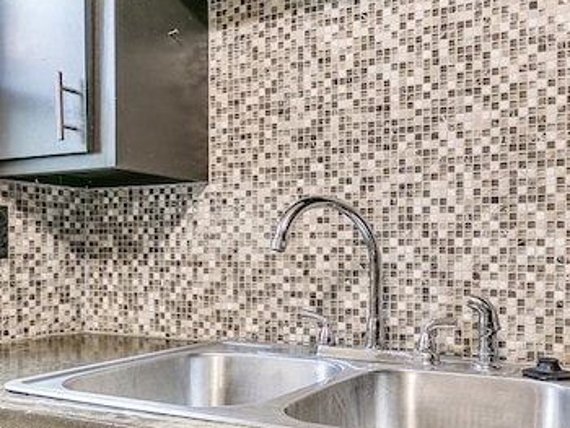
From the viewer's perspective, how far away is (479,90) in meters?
1.27

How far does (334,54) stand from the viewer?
1436 mm

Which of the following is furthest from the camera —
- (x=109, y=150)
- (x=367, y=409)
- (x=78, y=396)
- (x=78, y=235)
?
(x=78, y=235)

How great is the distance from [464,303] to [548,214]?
0.23 metres

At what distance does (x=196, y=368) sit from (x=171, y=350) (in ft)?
0.22

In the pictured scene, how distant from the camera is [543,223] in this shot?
1.19 metres

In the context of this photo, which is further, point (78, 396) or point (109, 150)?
point (109, 150)

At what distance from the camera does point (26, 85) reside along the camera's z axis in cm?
145

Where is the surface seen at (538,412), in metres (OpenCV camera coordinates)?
(0.42, 0.33, 1.01)

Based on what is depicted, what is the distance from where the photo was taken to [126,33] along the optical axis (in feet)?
4.57

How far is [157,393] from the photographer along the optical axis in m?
1.29

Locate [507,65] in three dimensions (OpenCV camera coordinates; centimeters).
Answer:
(44, -29, 125)

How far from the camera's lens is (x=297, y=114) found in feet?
4.83

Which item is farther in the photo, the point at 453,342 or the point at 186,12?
the point at 186,12

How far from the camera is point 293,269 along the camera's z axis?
1446 mm

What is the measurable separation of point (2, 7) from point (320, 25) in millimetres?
721

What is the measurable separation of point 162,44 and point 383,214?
636mm

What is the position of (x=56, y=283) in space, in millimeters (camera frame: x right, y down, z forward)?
(-613, 191, 1711)

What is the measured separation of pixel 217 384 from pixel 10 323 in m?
0.59

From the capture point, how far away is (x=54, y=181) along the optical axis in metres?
1.70

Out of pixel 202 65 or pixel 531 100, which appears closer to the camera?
pixel 531 100

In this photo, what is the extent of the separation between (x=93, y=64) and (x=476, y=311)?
3.07 ft

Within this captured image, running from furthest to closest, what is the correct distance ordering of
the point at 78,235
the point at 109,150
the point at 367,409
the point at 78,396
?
the point at 78,235
the point at 109,150
the point at 367,409
the point at 78,396
